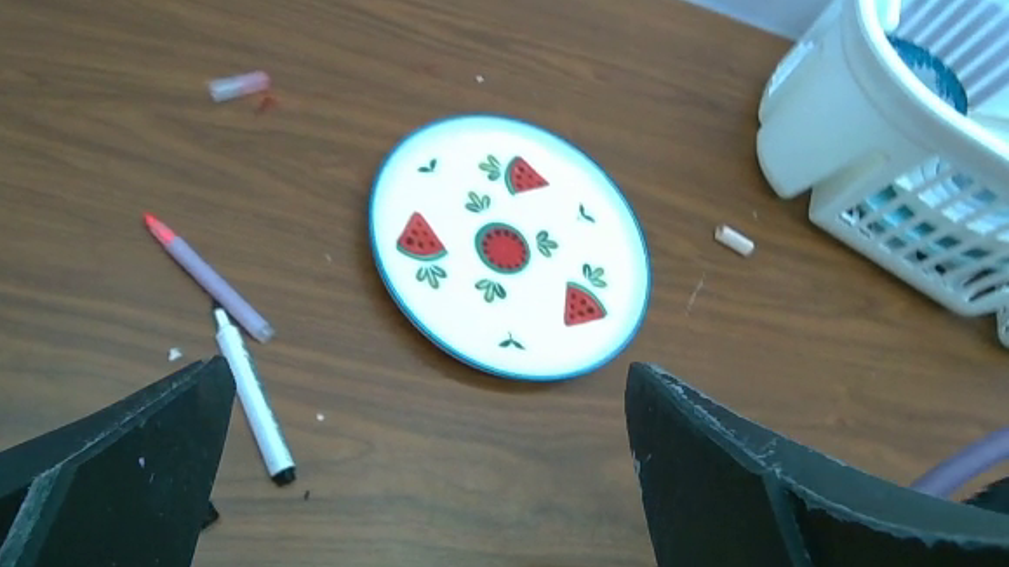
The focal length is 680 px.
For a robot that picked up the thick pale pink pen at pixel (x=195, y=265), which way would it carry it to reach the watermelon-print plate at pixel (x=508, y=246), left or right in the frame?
right

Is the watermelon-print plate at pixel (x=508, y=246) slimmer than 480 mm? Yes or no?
yes

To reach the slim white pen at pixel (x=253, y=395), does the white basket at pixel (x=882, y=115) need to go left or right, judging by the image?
left

